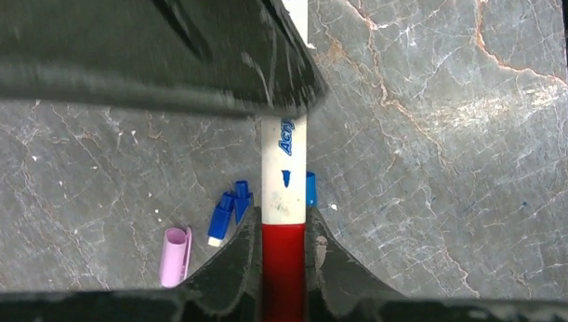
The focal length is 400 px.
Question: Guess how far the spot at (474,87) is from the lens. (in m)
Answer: 0.251 meters.

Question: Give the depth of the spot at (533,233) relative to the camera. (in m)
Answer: 0.272 meters.

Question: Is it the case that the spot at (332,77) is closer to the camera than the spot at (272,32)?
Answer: No.

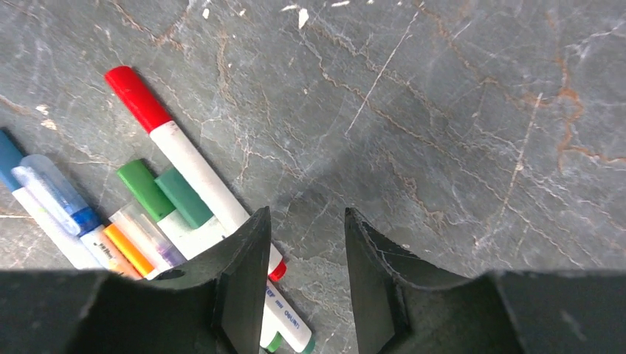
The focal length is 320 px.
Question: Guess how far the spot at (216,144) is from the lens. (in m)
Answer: 0.153 meters.

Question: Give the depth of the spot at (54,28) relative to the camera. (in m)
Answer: 0.139 meters.

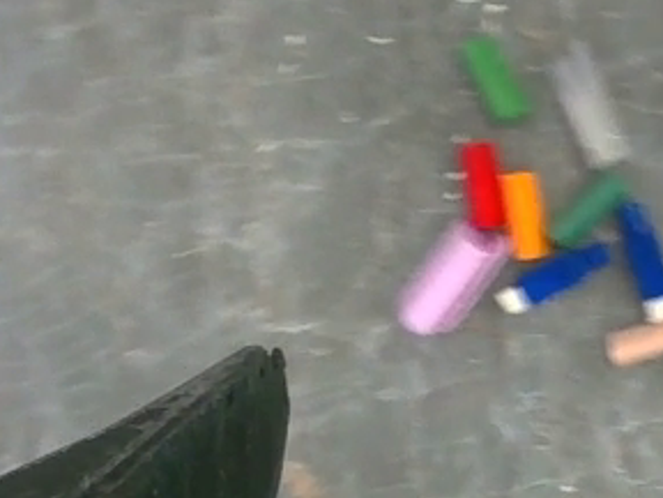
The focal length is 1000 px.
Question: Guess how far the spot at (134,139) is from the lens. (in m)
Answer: 0.404 meters.

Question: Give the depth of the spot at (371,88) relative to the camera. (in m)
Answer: 0.367 meters.

